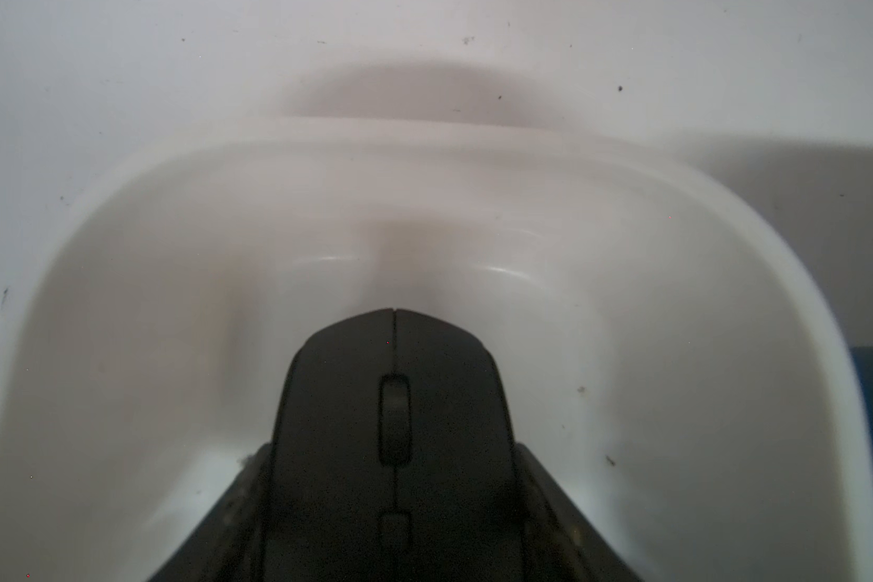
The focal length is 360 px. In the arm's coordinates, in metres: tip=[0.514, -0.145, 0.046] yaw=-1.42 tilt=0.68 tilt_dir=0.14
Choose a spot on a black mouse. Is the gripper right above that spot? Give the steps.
Black mouse: pixel (394, 388)
Where the gripper would land: (391, 459)
Gap right in the image ≈ 0.001 m
Gap up in the image ≈ 0.019 m
Image right, in the arm's axes = (cos(yaw), sin(yaw)) = (cos(-1.42), sin(-1.42)) = (0.150, -0.989)
Image up, in the arm's axes = (-sin(yaw), cos(yaw)) = (0.989, 0.150)
Move = gap right * image right + gap up * image up = 0.001 * (0.150, -0.989) + 0.019 * (0.989, 0.150) = (0.019, 0.002) m
New position = tip + move = (0.514, -0.145) + (0.019, 0.002) = (0.533, -0.143) m
Length of the move = sqrt(0.019^2 + 0.002^2) = 0.019 m
Lined up (within 0.02 m)? 0.019 < 0.02, so yes
